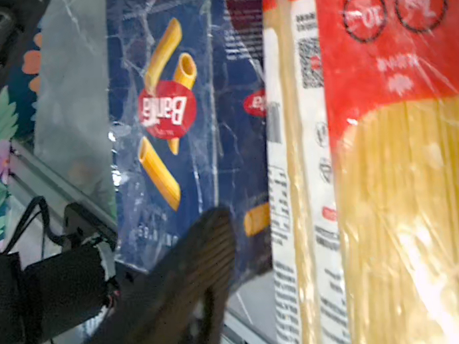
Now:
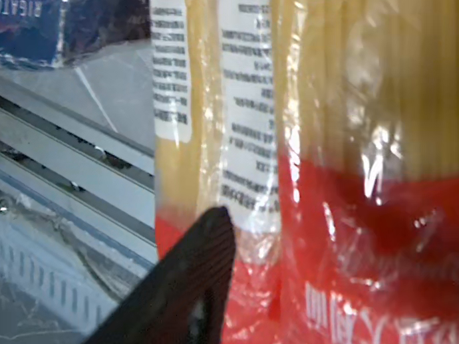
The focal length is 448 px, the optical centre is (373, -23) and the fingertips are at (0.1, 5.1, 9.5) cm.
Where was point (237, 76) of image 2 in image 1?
[332, 337]
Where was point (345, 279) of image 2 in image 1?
out of view
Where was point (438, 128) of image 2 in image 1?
out of view
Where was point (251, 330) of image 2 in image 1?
out of view
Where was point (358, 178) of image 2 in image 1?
out of view
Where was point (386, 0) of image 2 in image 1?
[421, 321]
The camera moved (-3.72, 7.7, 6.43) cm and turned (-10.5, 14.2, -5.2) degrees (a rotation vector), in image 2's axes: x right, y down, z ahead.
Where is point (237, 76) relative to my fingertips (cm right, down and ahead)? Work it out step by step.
Same point in image 1: (332, 337)
Lens distortion: small, but non-square pixels can throw off triangulation
Depth ≈ 14.5 cm
Right of the camera ≈ -4.4 cm
Down from the camera ≈ 3.0 cm
Offset = (right, down, depth) - fingertips = (-4.4, 3.0, 14.5) - (0.1, 5.1, 9.5) = (-4.5, -2.1, 5.0) cm
Would closing now pinch that exact spot? no
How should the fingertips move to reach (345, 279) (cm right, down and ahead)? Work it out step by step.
Same point in image 1: out of view, so can't triangulate
Depth ≈ 11.0 cm
Right of the camera ≈ -0.7 cm
Down from the camera ≈ 7.0 cm
Offset = (right, down, depth) - fingertips = (-0.7, 7.0, 11.0) - (0.1, 5.1, 9.5) = (-0.8, 1.9, 1.5) cm
Would closing now pinch that exact spot? no
